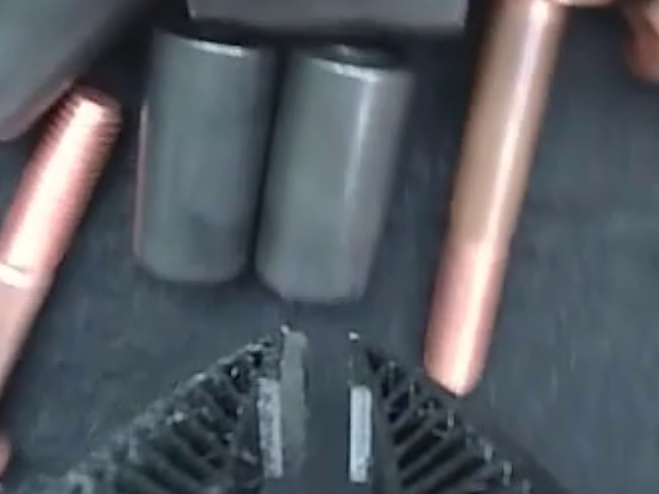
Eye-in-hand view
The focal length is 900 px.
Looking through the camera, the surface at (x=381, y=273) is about 6.0 in away.
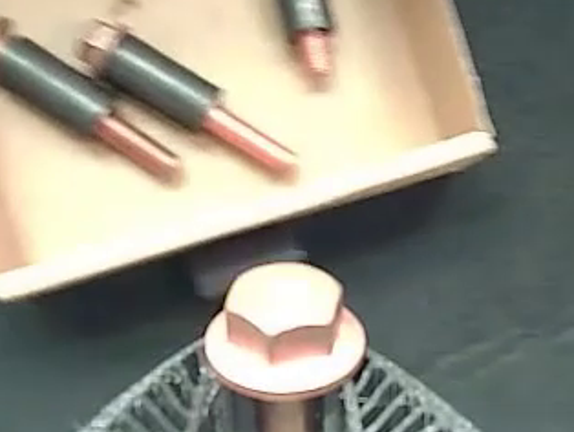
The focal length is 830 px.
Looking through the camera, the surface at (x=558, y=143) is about 11.3 in away.
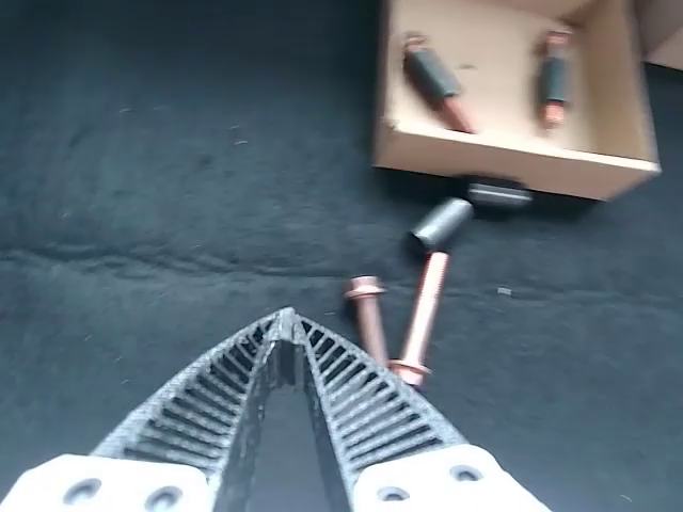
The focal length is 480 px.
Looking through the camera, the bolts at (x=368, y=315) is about 9.1 in away.
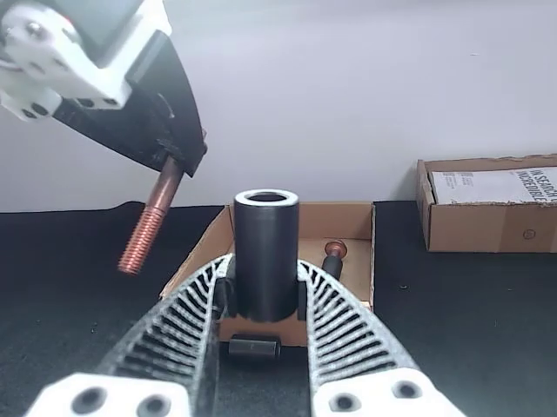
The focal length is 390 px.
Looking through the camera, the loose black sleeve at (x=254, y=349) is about 11.2 in away.
